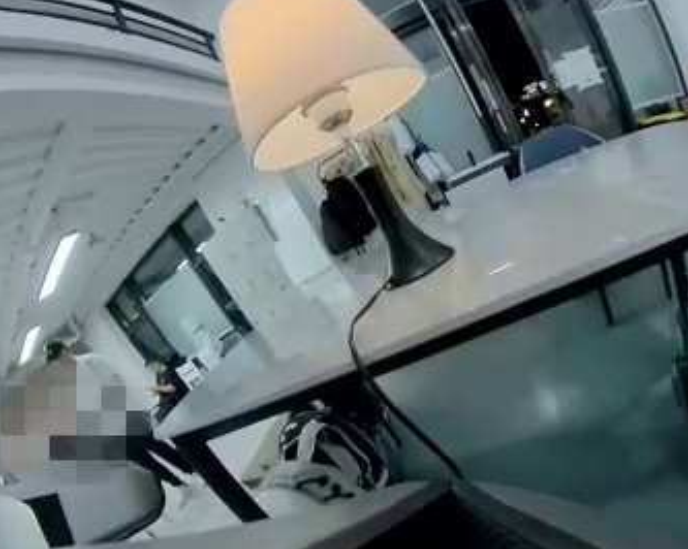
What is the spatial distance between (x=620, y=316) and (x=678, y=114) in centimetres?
324.0

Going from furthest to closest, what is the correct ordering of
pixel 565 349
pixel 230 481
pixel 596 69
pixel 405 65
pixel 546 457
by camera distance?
1. pixel 596 69
2. pixel 565 349
3. pixel 546 457
4. pixel 230 481
5. pixel 405 65

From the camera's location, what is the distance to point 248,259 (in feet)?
12.210

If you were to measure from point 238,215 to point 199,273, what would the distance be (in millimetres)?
1358

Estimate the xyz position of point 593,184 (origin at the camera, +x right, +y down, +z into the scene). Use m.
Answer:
(0.295, -0.127, 0.306)

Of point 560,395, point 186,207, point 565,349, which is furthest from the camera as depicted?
point 186,207

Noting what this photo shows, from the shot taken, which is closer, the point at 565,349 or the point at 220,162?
the point at 565,349

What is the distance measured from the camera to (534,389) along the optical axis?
937 mm

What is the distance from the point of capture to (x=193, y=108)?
2.622 metres

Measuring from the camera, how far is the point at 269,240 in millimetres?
3580

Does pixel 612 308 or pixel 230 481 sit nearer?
pixel 230 481

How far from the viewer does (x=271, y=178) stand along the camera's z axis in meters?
3.433

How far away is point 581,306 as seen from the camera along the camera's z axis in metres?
1.168

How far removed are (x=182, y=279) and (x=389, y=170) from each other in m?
3.283

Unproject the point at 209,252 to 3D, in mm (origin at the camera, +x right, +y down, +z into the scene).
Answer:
(-1597, -278, 3871)

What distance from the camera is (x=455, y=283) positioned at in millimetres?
257

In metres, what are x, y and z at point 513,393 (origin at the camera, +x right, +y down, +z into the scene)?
(0.615, 0.439, 0.988)

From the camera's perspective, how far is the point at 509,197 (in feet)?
1.664

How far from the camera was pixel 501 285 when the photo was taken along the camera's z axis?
0.656 ft

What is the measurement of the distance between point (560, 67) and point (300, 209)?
3.152 metres

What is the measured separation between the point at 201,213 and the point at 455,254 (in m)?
4.605

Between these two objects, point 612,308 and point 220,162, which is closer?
point 612,308

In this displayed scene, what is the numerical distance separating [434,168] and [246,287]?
2485mm
